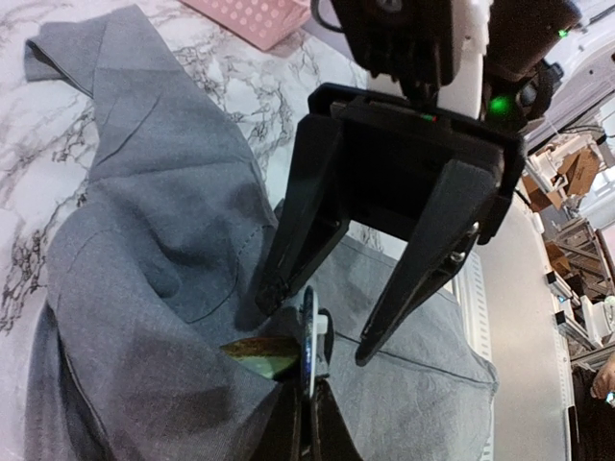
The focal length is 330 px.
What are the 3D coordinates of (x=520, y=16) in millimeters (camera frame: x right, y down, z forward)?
(101, -98, 109)

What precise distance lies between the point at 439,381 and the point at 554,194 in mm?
4501

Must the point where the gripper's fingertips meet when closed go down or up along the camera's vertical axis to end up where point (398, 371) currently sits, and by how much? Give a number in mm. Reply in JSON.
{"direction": "down", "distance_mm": 70}

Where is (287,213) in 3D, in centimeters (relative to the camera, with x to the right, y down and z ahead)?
(-0.6, -0.4, 12.0)

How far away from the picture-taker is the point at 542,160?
108.5 cm

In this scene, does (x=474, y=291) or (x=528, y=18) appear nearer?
(x=528, y=18)

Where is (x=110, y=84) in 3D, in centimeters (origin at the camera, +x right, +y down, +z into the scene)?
(-16.0, -11.7, 22.1)

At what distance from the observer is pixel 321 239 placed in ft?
0.49

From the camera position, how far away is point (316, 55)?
45.4 centimetres

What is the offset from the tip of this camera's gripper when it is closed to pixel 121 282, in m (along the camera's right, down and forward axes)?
(-0.064, -0.033, 0.008)

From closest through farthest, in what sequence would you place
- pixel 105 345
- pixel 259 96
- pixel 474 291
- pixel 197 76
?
pixel 105 345
pixel 197 76
pixel 259 96
pixel 474 291

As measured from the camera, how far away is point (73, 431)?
96 millimetres

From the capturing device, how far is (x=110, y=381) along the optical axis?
8.8 centimetres

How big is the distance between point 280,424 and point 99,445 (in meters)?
0.11

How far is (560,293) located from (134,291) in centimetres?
92.9

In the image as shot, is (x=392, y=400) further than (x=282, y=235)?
Yes

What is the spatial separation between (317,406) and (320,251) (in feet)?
0.26

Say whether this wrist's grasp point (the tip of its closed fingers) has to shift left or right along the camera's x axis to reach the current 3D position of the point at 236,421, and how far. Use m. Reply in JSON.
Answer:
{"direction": "left", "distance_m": 0.020}

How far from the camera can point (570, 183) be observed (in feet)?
11.25

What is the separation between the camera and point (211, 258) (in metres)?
0.20

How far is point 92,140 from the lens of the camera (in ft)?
0.66

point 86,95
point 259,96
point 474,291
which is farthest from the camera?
point 474,291

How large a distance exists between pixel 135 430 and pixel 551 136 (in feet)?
2.78

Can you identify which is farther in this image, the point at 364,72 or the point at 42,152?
the point at 364,72

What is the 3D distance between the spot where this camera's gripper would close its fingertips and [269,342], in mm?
29

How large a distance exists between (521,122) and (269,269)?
0.664 ft

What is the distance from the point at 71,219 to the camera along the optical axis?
0.12 m
